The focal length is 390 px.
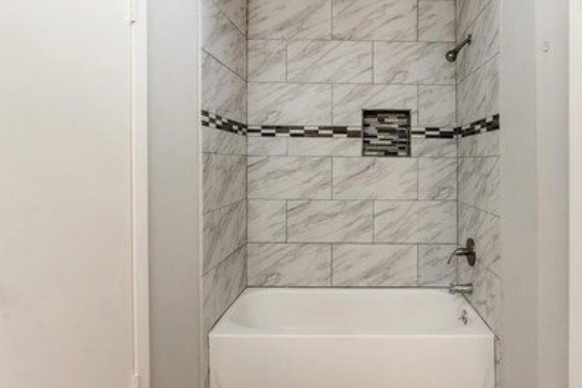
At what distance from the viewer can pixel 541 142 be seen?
1.38 m

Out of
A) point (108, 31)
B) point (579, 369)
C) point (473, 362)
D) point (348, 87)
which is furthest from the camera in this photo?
point (348, 87)

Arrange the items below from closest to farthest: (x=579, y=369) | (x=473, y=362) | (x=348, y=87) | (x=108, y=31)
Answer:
(x=579, y=369), (x=108, y=31), (x=473, y=362), (x=348, y=87)

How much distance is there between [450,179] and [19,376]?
2.39m

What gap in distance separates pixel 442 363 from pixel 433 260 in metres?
0.87

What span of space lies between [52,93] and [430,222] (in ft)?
7.31

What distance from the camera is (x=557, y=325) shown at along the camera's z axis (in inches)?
53.8

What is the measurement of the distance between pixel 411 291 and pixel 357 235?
1.75 feet

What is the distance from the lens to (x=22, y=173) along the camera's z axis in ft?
4.33

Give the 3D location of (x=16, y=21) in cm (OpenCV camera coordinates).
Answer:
(-78, -51, 127)

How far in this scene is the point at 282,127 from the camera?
2.78m

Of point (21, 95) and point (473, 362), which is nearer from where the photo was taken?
point (21, 95)

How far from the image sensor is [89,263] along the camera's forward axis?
1.53 meters

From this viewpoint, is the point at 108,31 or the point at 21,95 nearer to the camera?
the point at 21,95

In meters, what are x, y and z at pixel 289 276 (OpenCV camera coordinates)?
(0.02, 0.57, 2.84)

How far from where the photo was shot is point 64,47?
1397 mm

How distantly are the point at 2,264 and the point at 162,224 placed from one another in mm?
587

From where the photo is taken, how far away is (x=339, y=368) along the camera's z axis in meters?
2.04

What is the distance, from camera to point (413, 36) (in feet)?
8.56

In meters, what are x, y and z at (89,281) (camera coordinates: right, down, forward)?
(-0.68, 0.30, 1.53)

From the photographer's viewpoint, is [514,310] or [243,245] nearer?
[514,310]

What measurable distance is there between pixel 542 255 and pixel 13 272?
177 centimetres

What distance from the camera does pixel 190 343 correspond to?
200 centimetres
